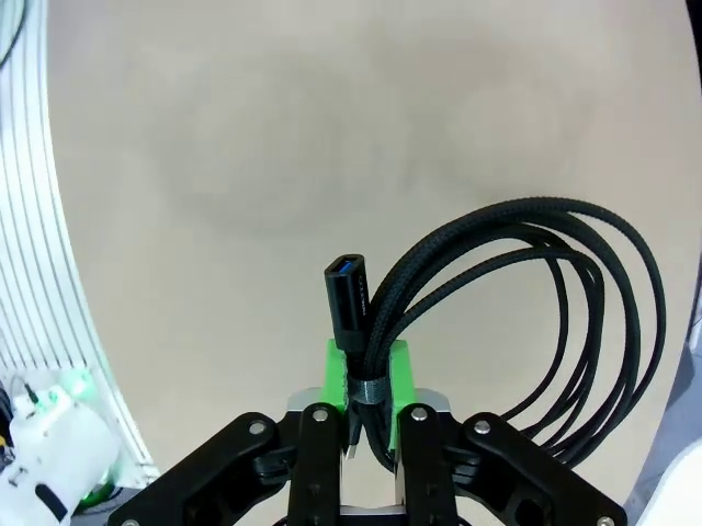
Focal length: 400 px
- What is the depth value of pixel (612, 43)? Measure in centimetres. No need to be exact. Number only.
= 24
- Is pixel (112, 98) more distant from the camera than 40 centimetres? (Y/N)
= N
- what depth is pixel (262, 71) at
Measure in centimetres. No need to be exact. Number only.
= 25
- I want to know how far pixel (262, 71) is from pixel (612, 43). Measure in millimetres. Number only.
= 282
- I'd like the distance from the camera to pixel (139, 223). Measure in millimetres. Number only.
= 274
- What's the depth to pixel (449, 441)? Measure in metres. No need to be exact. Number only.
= 0.10
